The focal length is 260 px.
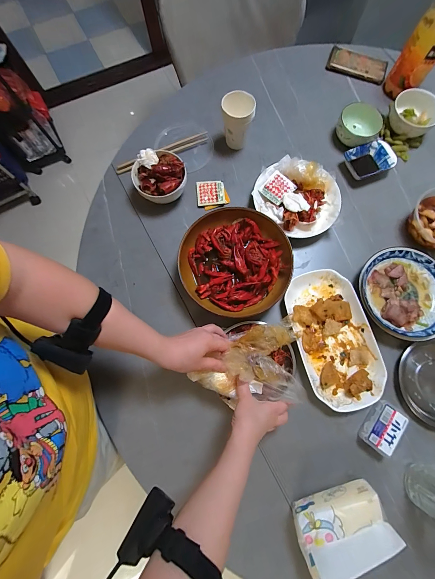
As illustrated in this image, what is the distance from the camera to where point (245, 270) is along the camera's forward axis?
527mm

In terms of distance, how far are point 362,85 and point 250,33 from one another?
68.1 cm

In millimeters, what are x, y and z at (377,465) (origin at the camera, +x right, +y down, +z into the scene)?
(308, 336, 476)

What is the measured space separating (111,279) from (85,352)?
247 mm

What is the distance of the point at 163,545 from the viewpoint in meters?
0.293

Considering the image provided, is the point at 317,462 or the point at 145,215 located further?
the point at 145,215

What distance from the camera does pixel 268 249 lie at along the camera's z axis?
0.554m

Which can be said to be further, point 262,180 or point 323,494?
point 262,180

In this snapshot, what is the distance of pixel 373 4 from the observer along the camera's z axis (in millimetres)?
1113

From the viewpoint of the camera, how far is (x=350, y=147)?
0.624 metres

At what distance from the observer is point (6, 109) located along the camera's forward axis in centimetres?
128.4

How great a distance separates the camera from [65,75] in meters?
1.990

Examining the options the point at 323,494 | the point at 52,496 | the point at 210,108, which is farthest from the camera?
the point at 210,108

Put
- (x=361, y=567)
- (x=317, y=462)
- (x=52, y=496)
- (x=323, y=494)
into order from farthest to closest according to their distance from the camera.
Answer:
(x=317, y=462) → (x=323, y=494) → (x=361, y=567) → (x=52, y=496)

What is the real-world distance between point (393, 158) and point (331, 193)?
0.621ft

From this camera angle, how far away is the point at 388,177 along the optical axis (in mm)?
630

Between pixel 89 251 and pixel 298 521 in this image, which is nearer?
pixel 298 521

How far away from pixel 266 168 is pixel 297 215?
0.480ft

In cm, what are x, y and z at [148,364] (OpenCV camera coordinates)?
(-13.8, 15.2, 53.7)

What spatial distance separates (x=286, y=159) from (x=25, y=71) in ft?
6.891

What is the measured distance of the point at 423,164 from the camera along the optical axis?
648 millimetres

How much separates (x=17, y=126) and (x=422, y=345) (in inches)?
74.99

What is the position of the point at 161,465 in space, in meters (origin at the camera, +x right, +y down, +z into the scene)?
(-0.102, 0.328, 0.487)
